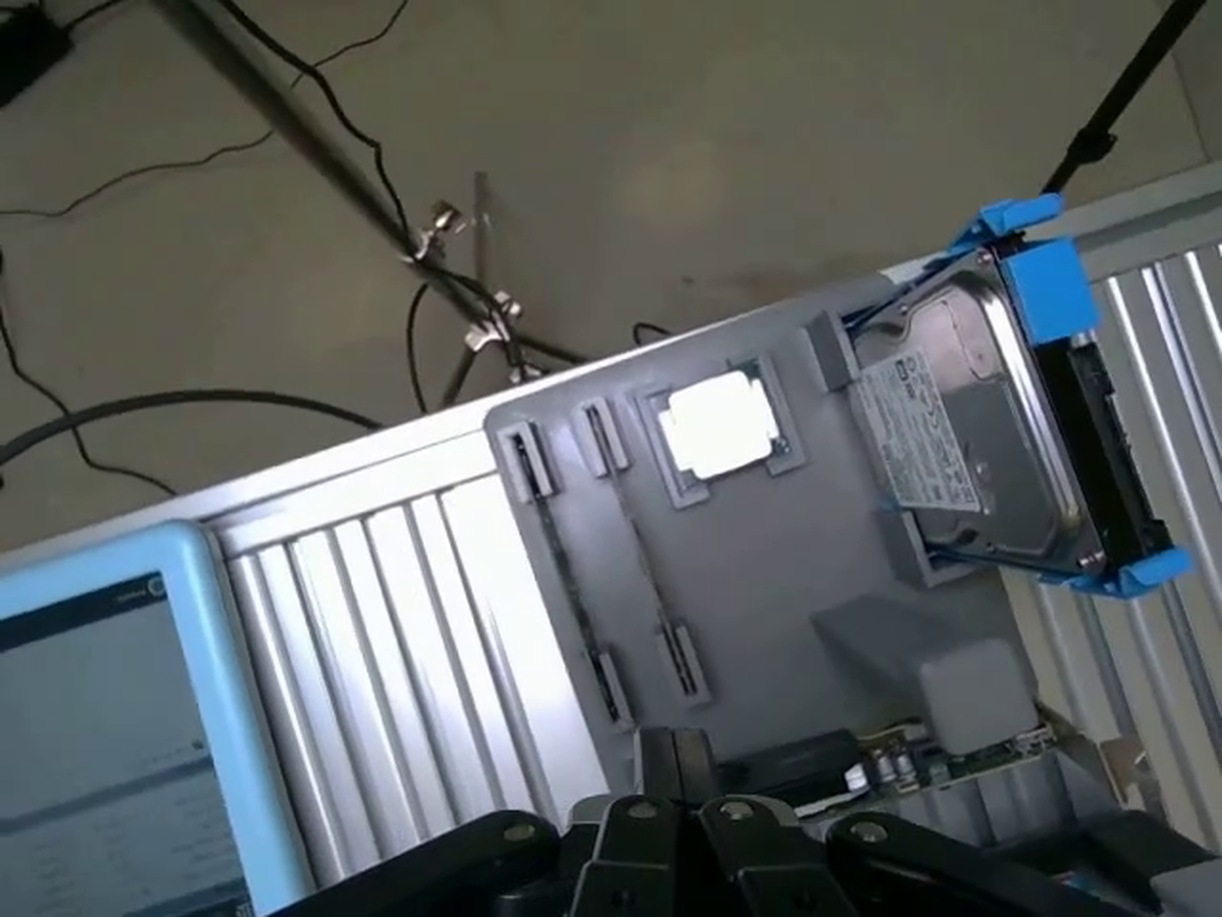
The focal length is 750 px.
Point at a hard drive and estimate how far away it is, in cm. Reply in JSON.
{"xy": [951, 402], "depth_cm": 25.2}
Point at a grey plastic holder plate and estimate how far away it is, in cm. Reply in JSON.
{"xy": [778, 545], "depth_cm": 35.5}
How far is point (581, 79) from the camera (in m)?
1.227
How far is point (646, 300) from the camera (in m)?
1.206
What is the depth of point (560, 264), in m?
1.211
